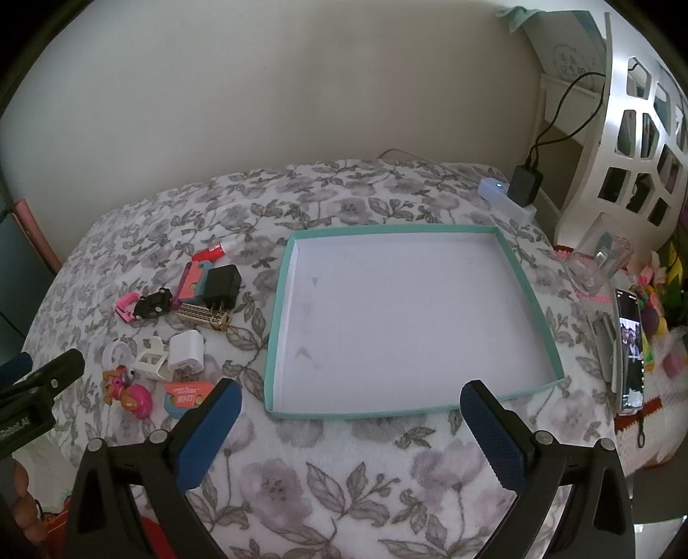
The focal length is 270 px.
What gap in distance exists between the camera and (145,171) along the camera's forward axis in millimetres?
549

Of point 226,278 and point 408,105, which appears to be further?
point 408,105

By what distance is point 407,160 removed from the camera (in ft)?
1.768

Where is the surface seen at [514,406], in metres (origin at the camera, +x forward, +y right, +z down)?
(0.215, 0.169, 0.105)

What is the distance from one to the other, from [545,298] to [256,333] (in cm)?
37.6

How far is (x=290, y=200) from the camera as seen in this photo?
449mm

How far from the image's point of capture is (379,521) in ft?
0.551

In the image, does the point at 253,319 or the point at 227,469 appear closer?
the point at 227,469

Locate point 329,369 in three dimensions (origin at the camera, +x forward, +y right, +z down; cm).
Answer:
(25.8, -1.9, 6.7)

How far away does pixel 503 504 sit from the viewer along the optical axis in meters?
0.158

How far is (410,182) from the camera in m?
0.460

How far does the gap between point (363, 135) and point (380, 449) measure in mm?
599

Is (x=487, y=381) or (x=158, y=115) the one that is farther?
(x=158, y=115)

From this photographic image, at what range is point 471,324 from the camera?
0.901ft

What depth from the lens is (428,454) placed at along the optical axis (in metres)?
0.202

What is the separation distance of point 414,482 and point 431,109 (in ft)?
2.159

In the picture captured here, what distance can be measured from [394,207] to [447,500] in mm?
406

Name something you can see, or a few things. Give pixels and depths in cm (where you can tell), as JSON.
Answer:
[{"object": "black charger", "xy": [221, 282], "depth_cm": 30.4}, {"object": "tray", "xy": [533, 301], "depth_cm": 25.8}, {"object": "phone", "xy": [630, 351]}]
